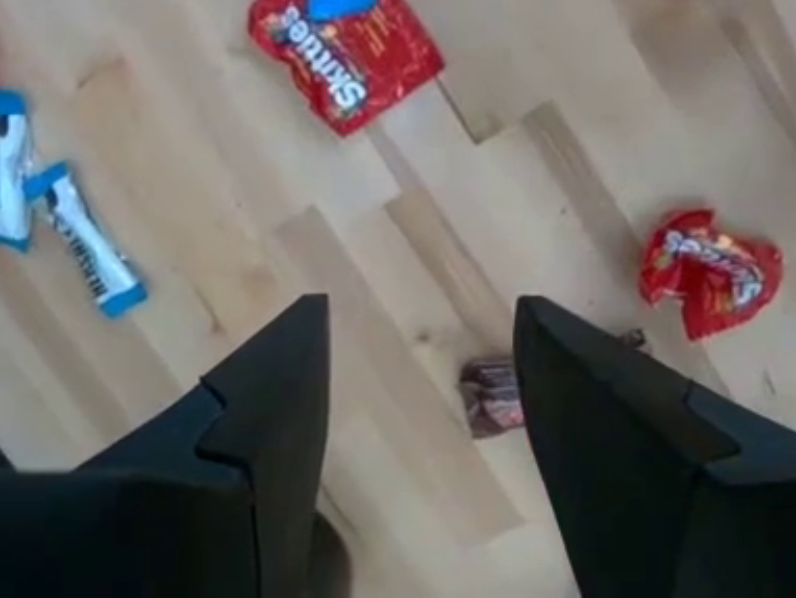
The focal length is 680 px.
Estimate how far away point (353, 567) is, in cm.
40.9
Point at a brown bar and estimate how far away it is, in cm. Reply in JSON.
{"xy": [492, 394], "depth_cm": 34.9}
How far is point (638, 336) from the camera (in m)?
0.34
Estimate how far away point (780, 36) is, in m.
0.30
